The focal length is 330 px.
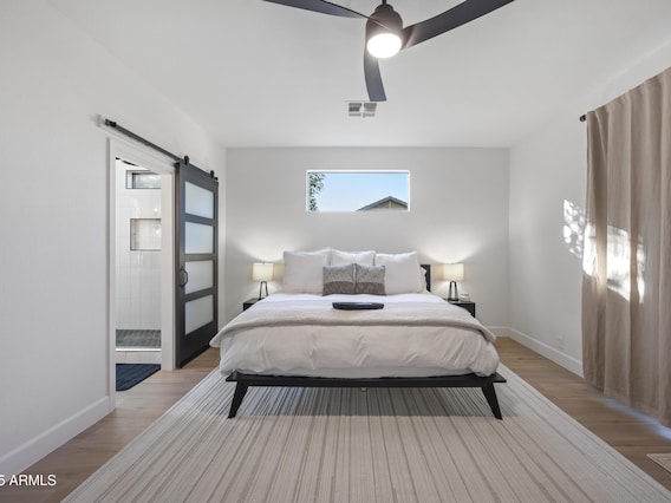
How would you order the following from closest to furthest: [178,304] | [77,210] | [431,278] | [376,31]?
[376,31], [77,210], [178,304], [431,278]

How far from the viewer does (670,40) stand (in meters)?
2.09

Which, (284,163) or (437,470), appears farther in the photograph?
(284,163)

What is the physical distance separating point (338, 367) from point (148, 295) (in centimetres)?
311

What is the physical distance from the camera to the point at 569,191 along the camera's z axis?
10.2ft

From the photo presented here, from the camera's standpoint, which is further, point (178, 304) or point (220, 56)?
point (178, 304)

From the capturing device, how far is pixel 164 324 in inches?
128

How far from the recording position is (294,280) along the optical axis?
3.82 meters

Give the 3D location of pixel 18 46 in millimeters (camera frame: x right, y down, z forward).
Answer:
(-1608, -1043, 1773)

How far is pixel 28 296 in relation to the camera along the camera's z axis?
1829 mm

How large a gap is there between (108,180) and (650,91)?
3699mm

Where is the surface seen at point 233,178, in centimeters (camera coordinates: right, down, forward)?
(-136, -98, 454)

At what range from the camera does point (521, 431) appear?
2.00m

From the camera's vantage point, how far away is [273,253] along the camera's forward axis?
14.7 feet

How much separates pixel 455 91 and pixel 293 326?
2.37m

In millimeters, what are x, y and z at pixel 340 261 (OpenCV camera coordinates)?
(75, 121, 4028)

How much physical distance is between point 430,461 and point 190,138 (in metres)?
3.55

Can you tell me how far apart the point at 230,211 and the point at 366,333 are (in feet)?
9.93

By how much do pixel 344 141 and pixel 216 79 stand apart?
5.91ft

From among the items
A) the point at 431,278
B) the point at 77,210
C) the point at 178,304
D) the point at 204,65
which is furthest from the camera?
the point at 431,278

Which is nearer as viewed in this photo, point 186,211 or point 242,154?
point 186,211

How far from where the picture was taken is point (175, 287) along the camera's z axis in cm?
325

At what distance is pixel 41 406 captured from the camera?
1888mm
